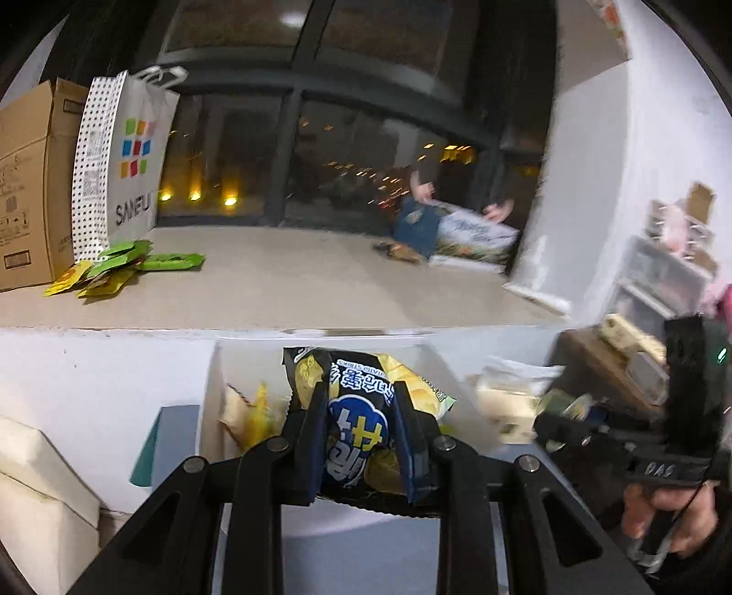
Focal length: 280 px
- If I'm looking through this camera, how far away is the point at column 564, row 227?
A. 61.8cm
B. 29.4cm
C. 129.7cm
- A
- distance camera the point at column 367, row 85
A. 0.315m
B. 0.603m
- B
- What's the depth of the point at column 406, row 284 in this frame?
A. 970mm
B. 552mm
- B
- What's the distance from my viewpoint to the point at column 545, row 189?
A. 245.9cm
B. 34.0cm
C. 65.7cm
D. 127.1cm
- C
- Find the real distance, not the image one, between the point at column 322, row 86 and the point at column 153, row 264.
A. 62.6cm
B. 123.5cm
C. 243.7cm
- A
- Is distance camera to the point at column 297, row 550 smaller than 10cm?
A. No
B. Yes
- A
